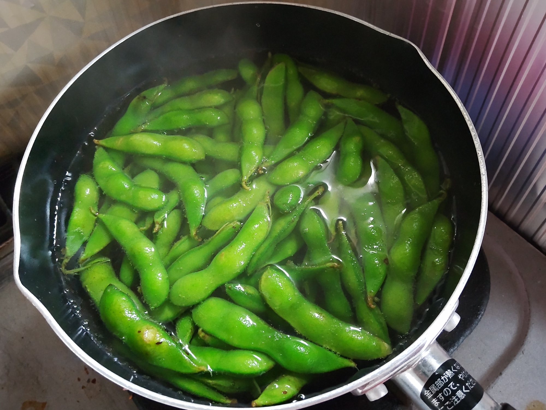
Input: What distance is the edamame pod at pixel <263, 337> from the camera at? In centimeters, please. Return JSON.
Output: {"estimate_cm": 22.3}
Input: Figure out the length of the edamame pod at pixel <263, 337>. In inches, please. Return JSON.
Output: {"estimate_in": 2.6}
